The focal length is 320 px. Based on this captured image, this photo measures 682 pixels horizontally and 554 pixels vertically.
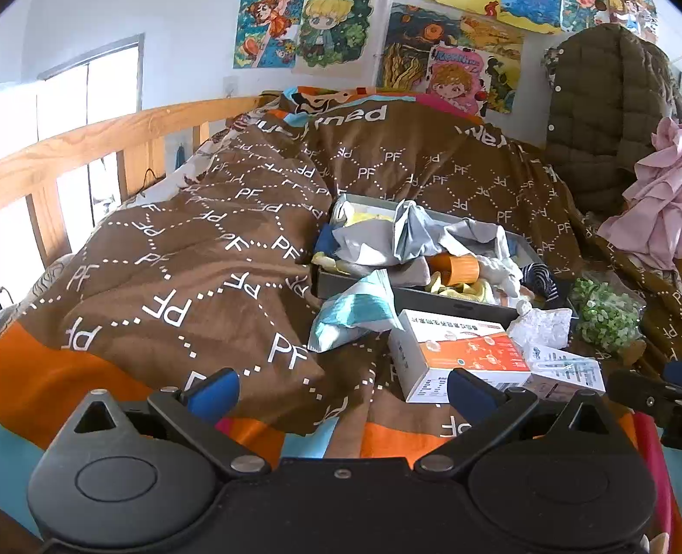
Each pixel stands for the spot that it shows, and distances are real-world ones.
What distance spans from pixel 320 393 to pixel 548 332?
11.46 inches

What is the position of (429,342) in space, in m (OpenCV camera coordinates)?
(0.077, 0.056, 0.267)

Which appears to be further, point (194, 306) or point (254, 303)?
point (254, 303)

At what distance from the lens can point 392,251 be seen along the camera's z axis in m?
0.37

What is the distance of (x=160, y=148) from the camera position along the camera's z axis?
494 millimetres

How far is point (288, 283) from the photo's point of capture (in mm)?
332

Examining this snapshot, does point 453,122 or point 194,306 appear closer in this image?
point 194,306

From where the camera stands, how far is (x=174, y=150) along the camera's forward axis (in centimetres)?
120.9

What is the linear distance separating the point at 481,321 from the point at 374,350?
0.502 feet

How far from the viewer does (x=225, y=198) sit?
42.9 centimetres

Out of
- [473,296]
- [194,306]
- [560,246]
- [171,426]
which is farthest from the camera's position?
[560,246]

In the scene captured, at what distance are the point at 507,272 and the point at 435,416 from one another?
221mm

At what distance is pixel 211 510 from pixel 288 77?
1309mm

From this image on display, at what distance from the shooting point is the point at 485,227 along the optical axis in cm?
38.6

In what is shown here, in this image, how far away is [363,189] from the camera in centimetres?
60.7

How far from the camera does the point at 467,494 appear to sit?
0.05m

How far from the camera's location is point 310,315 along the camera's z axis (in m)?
0.33

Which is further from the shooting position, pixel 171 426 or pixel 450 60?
pixel 450 60

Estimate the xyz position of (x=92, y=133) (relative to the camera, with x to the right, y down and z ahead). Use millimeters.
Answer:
(-341, -203, 312)

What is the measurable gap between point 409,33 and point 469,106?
36.0 centimetres

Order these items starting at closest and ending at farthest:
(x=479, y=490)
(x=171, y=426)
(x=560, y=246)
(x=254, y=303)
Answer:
(x=479, y=490), (x=171, y=426), (x=254, y=303), (x=560, y=246)

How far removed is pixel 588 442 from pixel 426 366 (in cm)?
19.2

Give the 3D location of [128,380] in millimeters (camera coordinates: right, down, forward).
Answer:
(-135, 64, 164)
